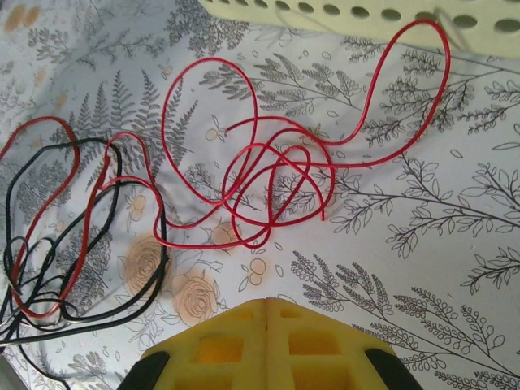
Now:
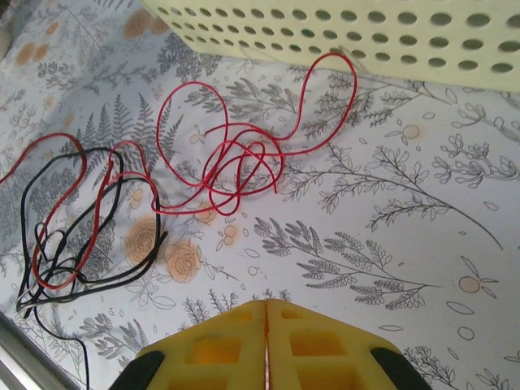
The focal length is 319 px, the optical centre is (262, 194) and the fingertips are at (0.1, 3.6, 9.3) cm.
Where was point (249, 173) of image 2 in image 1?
[285, 188]
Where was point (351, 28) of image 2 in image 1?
out of view
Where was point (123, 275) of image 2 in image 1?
[120, 308]
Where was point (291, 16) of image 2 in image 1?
out of view
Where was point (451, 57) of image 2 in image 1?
out of view
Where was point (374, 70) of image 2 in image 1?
[482, 47]
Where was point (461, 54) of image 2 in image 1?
out of view
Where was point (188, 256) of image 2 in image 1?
[202, 293]
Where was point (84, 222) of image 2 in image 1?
[75, 231]
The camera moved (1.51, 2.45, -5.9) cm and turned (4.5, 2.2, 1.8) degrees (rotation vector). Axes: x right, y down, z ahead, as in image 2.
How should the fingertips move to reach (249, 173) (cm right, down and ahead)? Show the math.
Match in image 1: (285, 188)
Lens distortion: small
Corrected for the turn = (285, 188) rotated by (-4.5, -2.2, -1.8) degrees = (273, 213)
Shift in y = 213 - 173 = 40 px
Pixels from centre = 213 - 194 = 19 px
Depth = (focal length · move down - pixels from centre · move ahead) / shift = (319 · 2.45 - 19 · (-5.9)) / 40 = (781.55 - (-112.1)) / 40 = 893.65 / 40 = 22.3 cm
Right of the camera = (x - centre x) · depth / focal length = (249 - 262) · 22.3 / 319 = -0.9 cm
Down from the camera = (y - centre y) · depth / focal length = (173 - 194) · 22.3 / 319 = -1.5 cm
Offset = (right, down, depth) - fingertips = (-0.9, -1.5, 22.3) - (0.1, 3.6, 9.3) = (-1.0, -5.1, 13.0) cm
Would closing now pinch that exact spot? no
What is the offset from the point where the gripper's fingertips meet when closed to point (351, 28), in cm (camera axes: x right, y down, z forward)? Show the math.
Match in image 1: out of view, so can't triangulate
Estimated depth ≈ 17.3 cm
Right of the camera = (x - centre x) · depth / focal length = (351 - 262) · 17.3 / 319 = 4.8 cm
Down from the camera = (y - centre y) · depth / focal length = (28 - 194) · 17.3 / 319 = -9.0 cm
Offset = (right, down, depth) - fingertips = (4.8, -9.0, 17.3) - (0.1, 3.6, 9.3) = (4.7, -12.6, 8.0) cm
Would closing now pinch that exact spot? no
